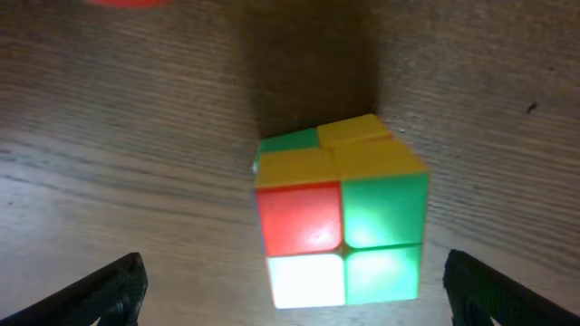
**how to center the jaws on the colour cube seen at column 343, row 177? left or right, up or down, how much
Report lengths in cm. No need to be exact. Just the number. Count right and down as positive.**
2, -3

